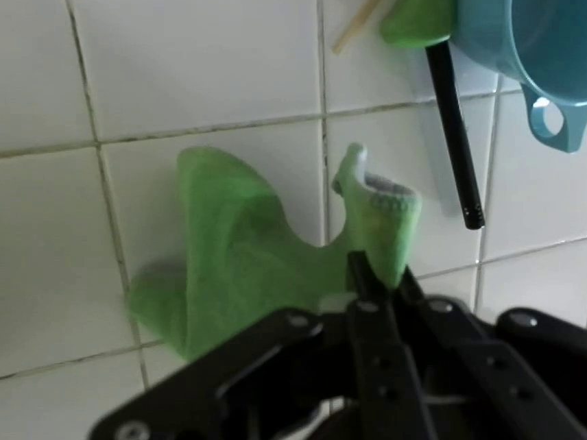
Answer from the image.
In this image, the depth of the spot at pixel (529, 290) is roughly 36.5cm.
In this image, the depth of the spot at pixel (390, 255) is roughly 15.0cm.
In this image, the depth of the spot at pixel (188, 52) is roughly 22.9cm.
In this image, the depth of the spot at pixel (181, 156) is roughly 24.0cm.
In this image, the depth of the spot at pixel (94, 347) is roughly 26.0cm.
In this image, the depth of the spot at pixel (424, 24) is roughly 24.7cm.
